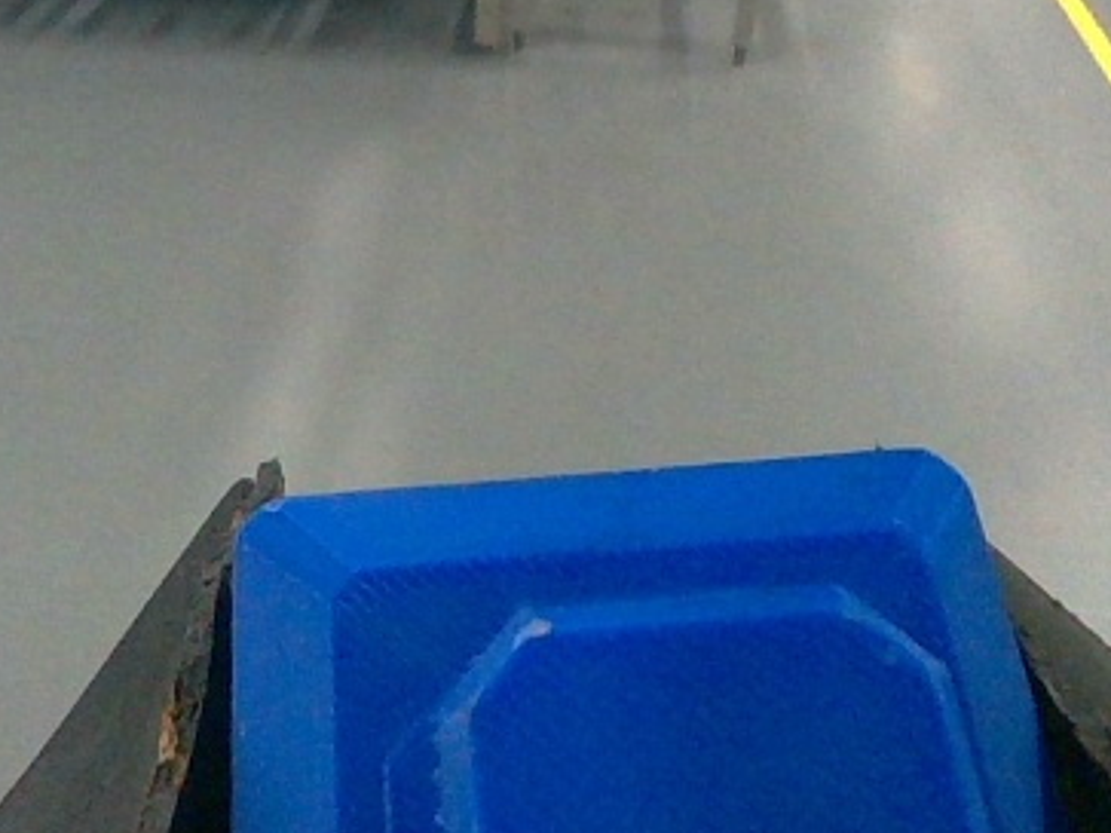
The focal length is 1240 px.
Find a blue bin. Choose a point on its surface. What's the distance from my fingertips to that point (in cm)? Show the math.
Where the fingertips would meet: pixel (565, 527), depth ≈ 10.0 cm
Blue bin: pixel (687, 708), depth ≈ 6.4 cm
Forward = object depth - fingertip depth = 6.4 - 10.0 = -3.6 cm
Right of the fingertips ≈ 0.3 cm
Down from the fingertips ≈ 0.2 cm
Distance = √(forward² + right² + down²) = √((-3.6)² + 0.3² + 0.2²) = 3.6 cm
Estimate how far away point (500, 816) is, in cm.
6.2
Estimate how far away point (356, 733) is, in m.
0.065
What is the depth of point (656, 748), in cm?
6.4
